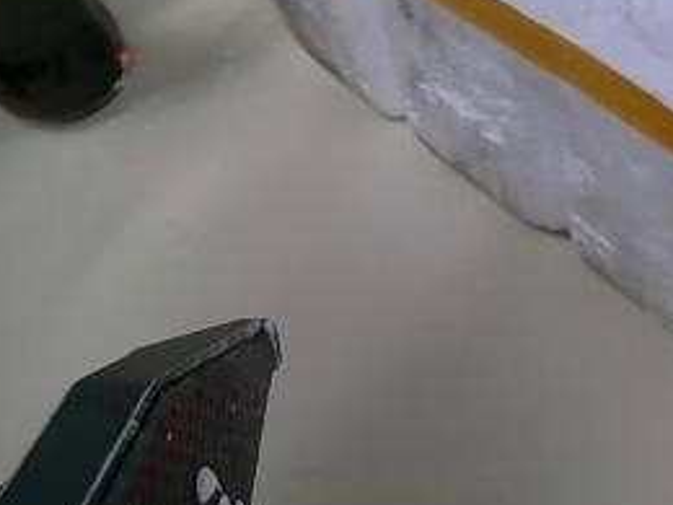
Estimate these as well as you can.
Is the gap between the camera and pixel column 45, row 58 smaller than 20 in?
yes

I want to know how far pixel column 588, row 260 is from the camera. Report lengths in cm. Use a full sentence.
In camera coordinates, pixel column 588, row 260 has a depth of 31.0 cm.

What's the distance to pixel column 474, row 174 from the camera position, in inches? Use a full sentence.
Along the camera's viewing axis, pixel column 474, row 174 is 13.4 in out.

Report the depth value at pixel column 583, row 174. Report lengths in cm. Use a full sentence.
Pixel column 583, row 174 lies at roughly 27.7 cm from the camera.

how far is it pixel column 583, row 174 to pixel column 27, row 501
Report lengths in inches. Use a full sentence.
The real-world distance between pixel column 583, row 174 and pixel column 27, row 501 is approximately 9.0 in.

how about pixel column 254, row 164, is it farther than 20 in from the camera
no

